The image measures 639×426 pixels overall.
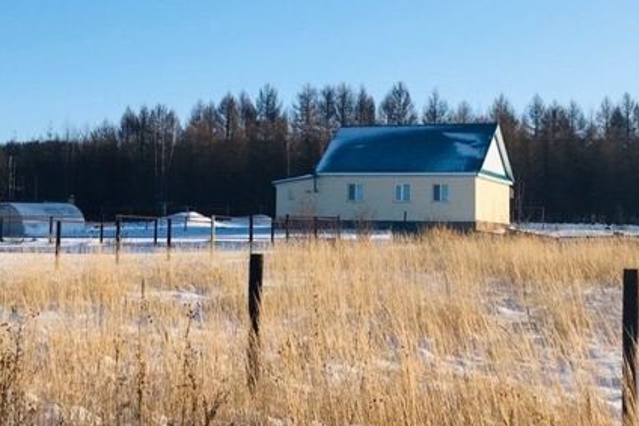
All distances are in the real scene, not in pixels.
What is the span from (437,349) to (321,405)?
7.51 feet

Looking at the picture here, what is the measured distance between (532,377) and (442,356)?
3.07 ft

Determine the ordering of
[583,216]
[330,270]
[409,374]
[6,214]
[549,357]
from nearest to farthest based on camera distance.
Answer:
[409,374] < [549,357] < [330,270] < [6,214] < [583,216]

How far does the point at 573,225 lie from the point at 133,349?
6309cm

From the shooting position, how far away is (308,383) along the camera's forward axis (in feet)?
20.4

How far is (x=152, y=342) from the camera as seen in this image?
7.49m

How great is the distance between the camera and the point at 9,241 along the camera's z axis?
3435cm

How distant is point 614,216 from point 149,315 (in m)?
66.5

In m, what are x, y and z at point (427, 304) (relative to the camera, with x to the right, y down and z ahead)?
(1.16, 0.98, 10.27)

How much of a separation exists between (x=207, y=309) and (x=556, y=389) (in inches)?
213

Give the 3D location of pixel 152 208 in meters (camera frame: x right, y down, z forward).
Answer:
(-14.07, -0.41, 78.11)

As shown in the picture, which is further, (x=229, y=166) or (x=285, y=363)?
(x=229, y=166)

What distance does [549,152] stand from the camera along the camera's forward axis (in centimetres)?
7496

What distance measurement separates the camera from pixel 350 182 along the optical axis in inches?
1923

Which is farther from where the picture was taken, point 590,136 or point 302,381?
point 590,136

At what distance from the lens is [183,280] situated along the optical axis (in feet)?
46.7

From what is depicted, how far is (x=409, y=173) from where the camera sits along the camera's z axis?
47731 mm

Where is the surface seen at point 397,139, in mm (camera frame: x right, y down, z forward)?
(4194, -4045, 50578)

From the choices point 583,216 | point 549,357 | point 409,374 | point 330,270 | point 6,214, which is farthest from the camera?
point 583,216

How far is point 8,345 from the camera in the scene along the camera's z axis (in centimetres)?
692

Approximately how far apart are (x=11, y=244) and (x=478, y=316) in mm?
25110

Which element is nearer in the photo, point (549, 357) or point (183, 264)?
point (549, 357)

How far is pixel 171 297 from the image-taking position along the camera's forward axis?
1184 cm
